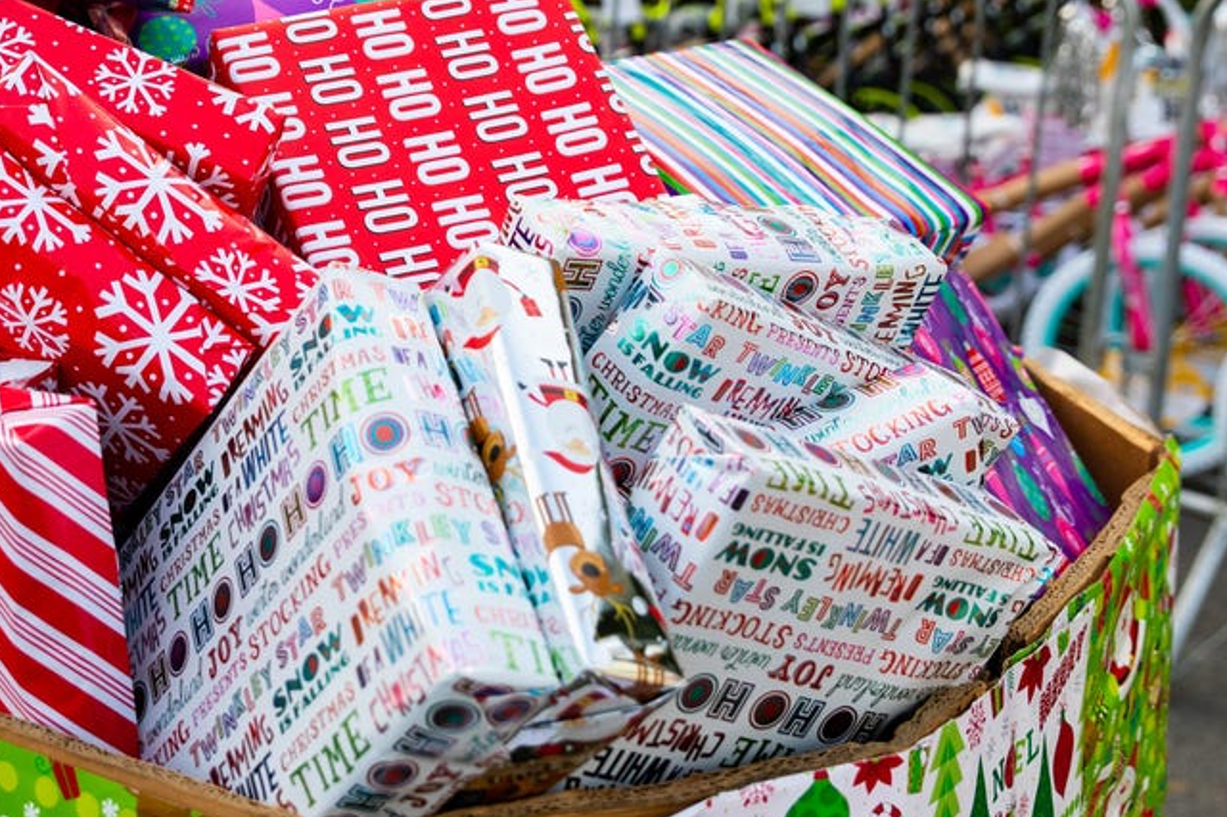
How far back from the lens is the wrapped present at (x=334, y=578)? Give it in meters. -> 1.68 meters
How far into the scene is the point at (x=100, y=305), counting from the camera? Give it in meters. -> 1.89 meters
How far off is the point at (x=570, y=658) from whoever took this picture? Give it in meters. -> 1.60 meters
